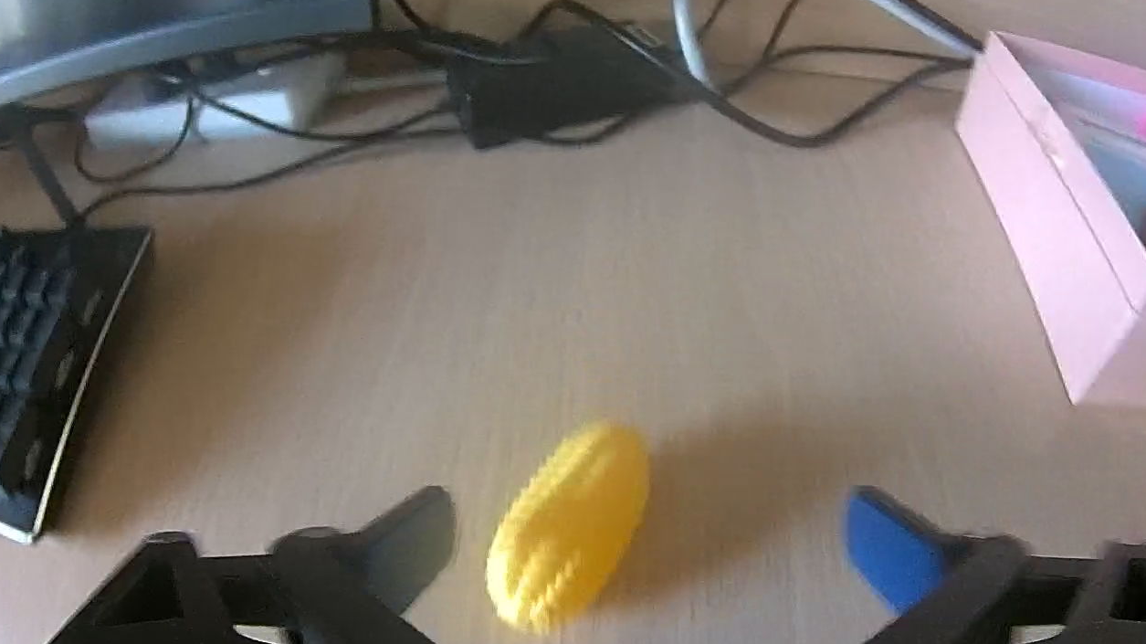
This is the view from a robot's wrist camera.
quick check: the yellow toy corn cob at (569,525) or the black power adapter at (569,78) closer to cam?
the yellow toy corn cob
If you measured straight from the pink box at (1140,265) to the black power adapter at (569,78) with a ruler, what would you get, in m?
0.268 m
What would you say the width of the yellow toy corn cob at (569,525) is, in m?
0.034 m
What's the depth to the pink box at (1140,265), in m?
0.198 m
